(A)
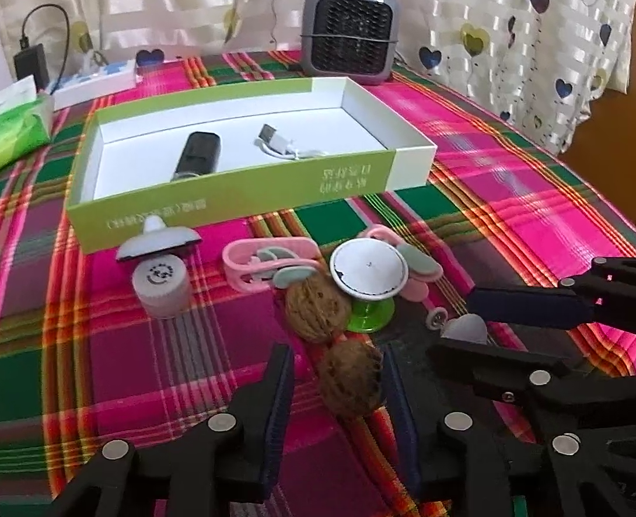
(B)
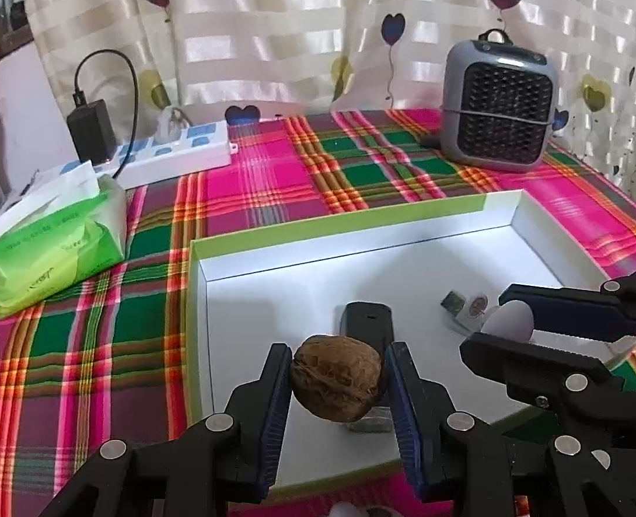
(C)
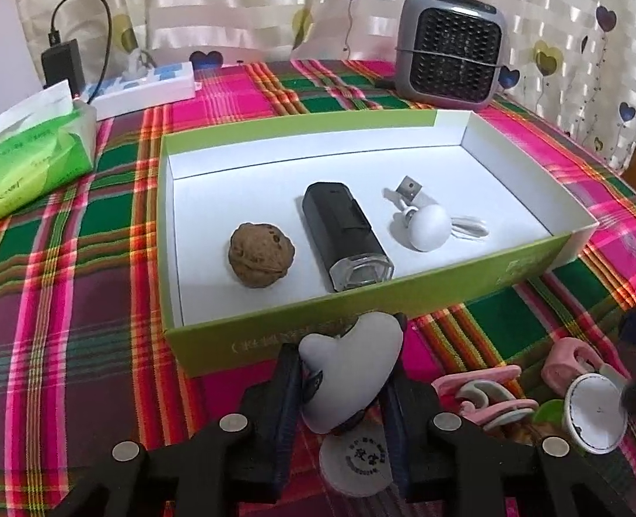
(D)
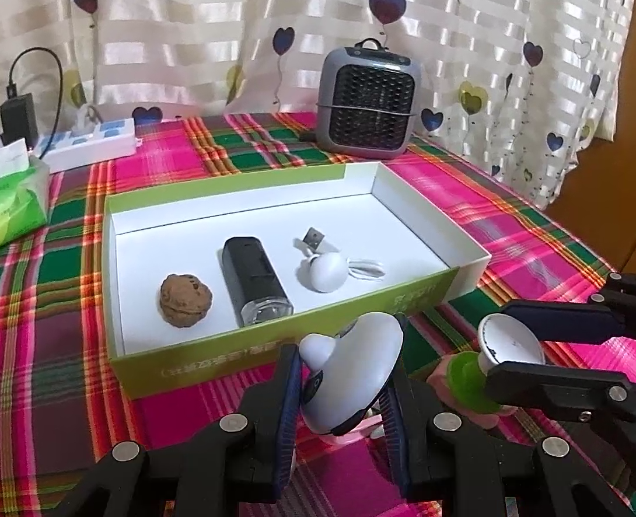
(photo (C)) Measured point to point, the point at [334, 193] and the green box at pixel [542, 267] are 5 inches apart.
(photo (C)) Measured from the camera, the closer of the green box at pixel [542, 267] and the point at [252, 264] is the point at [252, 264].
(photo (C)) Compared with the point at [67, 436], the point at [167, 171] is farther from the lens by 4 inches.
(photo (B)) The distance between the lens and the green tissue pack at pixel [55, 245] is 9 inches.
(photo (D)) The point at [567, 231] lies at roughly 14 inches from the camera.
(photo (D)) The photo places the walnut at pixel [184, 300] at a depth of 7 inches.
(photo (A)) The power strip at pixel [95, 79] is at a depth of 14 inches.
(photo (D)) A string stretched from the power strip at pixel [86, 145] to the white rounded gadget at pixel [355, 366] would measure 16 inches.
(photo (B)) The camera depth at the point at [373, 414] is 6 inches.
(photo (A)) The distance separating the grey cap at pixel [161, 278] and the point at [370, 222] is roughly 5 inches.
